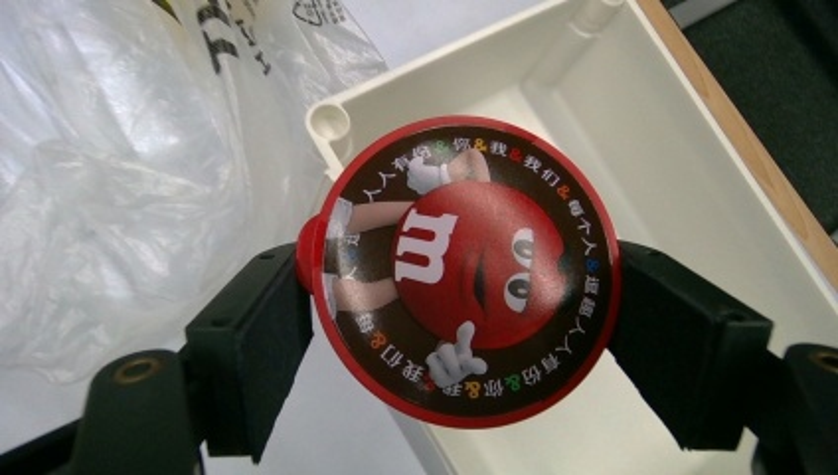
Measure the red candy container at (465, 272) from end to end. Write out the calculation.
Physical size ≈ 6.1 cm
Edges: (395, 131), (535, 412)
Size in pixels = √((535 − 395)² + (412 − 131)²) = 314 px
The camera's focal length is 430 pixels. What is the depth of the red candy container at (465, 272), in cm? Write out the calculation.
Depth = focal length × physical size ÷ size in pixels = 430 × 6.1 ÷ 314 = 8.4 cm
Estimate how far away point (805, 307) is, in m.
0.235
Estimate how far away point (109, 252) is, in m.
0.230
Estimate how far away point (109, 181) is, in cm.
23.6
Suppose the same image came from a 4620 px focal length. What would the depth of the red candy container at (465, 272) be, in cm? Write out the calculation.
Depth = focal length × physical size ÷ size in pixels = 4620 × 6.1 ÷ 314 = 89.8 cm
